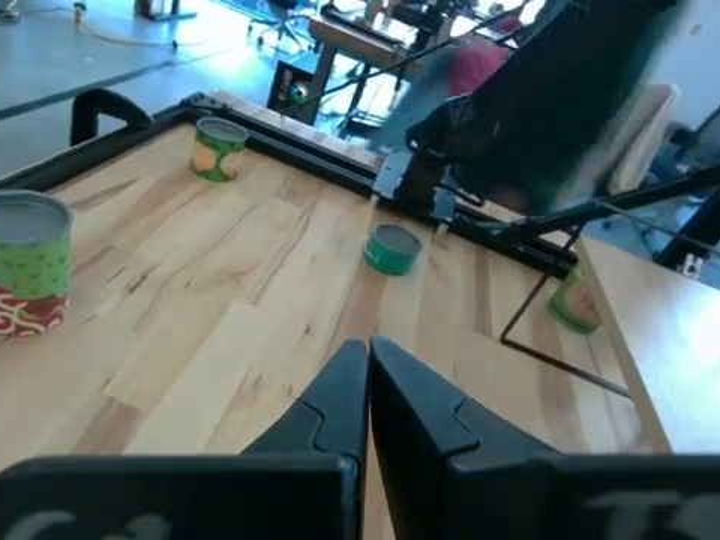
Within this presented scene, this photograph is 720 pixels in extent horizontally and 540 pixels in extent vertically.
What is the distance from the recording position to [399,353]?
9.8 centimetres

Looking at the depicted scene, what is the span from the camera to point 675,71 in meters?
3.523

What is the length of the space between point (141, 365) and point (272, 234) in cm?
24.4

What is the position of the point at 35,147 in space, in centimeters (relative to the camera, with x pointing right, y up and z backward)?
(-147.3, 55.6, -208.0)

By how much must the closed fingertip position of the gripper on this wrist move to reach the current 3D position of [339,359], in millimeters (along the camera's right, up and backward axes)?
(-5, 3, 16)

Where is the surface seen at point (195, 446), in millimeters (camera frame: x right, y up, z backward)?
(-112, -120, -320)

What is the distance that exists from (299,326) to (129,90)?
10.001ft

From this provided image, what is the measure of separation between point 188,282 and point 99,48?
11.933 ft

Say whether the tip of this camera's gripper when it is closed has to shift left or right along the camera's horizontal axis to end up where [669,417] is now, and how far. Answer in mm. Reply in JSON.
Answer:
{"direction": "right", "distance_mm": 170}

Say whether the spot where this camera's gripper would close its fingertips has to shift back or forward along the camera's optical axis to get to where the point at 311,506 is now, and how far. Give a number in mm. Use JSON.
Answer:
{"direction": "back", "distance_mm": 74}

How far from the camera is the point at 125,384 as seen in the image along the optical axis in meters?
0.335

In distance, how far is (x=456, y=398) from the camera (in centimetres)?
7.6

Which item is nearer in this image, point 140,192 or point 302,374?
point 302,374

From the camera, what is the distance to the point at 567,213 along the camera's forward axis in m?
0.690

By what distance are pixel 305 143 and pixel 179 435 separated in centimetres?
54.3

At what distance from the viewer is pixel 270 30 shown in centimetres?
457.8

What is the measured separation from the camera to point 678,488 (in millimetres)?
37

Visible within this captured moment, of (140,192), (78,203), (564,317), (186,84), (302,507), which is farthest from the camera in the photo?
(186,84)

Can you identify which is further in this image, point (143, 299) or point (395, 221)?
point (395, 221)

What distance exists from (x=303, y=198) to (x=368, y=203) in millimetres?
106

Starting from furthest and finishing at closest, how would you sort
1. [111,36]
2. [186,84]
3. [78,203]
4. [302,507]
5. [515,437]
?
1. [111,36]
2. [186,84]
3. [78,203]
4. [515,437]
5. [302,507]

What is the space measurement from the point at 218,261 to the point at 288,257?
8.3 cm

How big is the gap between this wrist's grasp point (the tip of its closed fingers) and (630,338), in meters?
0.296

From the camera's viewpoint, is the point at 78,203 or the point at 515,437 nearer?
the point at 515,437

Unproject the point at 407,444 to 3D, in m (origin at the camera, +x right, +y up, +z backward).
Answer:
(0.007, -0.027, -0.075)

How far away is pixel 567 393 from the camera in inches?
20.56

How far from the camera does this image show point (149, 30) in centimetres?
397.2
